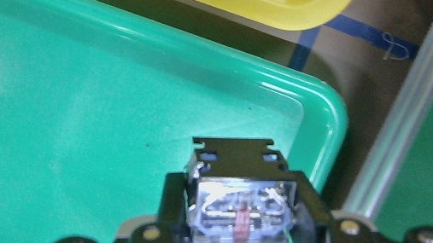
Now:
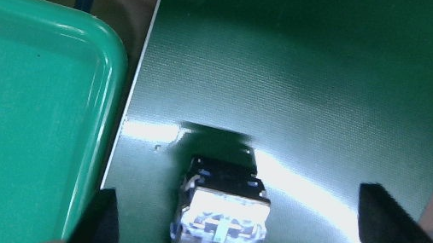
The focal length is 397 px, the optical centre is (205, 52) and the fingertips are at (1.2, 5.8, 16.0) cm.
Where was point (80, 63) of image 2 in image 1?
[287, 118]
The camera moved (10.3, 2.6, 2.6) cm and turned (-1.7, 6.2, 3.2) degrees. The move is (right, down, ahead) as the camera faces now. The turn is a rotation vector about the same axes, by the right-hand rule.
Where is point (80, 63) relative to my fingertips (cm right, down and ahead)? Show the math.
In image 1: (287, 118)
Lens distortion: small
With the camera's turn undone = (287, 118) rotated by (1.7, -6.2, -3.2) degrees = (246, 102)
Shift in x = 246 − 80 = 166 px
Pixels from centre = 246 − 205 = 41 px
Depth = (focal length × move right − pixels from centre × move ahead) ÷ shift = (397 × 10.3 − 41 × 2.6) ÷ 166 = (4089.1 − 106.6) ÷ 166 = 3982.5 ÷ 166 = 24.0 cm
Right of the camera = (x − centre x) × depth ÷ focal length = (80 − 205) × 24.0 ÷ 397 = -7.6 cm
Down from the camera = (y − centre y) × depth ÷ focal length = (63 − 52) × 24.0 ÷ 397 = 0.7 cm
Offset = (right, down, depth) − fingertips = (-7.6, 0.7, 24.0) − (1.2, 5.8, 16.0) = (-8.8, -5.1, 8.0) cm
Would the fingertips close on that exact spot? no
